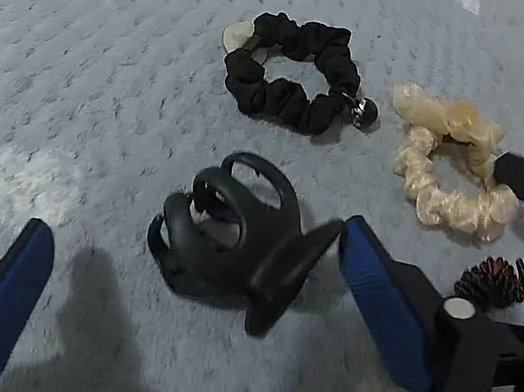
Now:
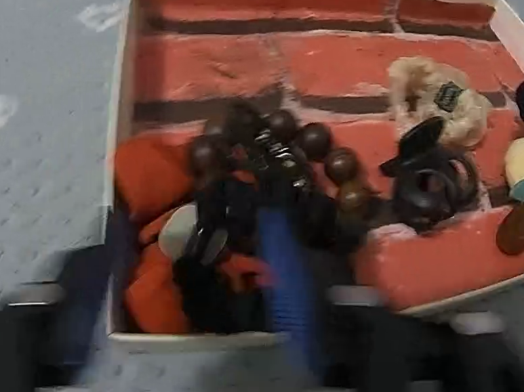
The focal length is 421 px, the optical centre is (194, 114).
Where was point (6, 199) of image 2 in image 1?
out of view
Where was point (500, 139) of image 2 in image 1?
out of view
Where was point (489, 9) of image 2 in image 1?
out of view
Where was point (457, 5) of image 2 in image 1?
out of view
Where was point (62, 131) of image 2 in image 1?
out of view
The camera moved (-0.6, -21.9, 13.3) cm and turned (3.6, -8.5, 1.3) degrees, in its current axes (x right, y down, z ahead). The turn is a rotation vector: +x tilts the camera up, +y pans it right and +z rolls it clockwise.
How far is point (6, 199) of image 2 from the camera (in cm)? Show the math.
In image 1: out of view, so can't triangulate
Estimated depth ≈ 20.5 cm
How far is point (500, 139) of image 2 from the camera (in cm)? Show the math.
In image 1: out of view, so can't triangulate
Estimated depth ≈ 23.1 cm
